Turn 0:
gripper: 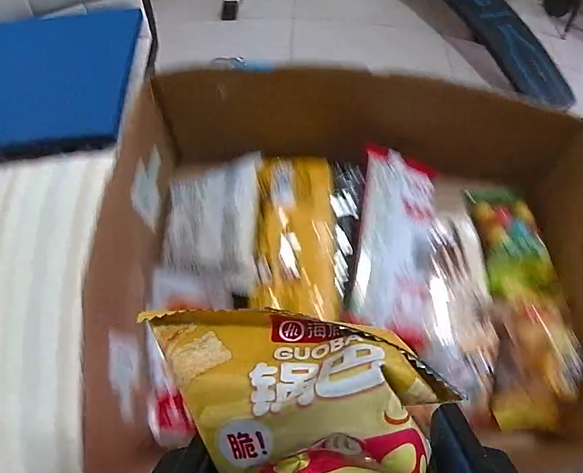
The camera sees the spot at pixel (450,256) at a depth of 0.274 metres.
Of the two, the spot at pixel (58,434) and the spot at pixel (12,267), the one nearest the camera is the spot at pixel (58,434).
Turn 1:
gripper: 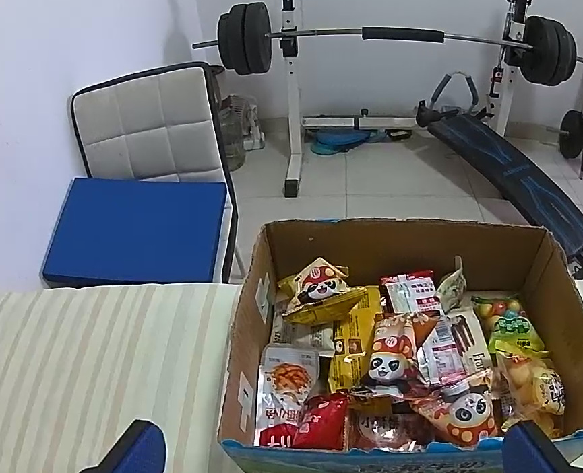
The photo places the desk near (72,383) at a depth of 0.434 metres.
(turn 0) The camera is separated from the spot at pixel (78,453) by 0.250 metres.
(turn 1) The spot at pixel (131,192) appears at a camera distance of 0.965 metres.
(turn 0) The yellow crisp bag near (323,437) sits 0.081 metres from the camera.
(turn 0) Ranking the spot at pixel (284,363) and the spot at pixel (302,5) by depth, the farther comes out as the spot at pixel (302,5).
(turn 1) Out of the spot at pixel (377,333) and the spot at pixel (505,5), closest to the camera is the spot at pixel (377,333).
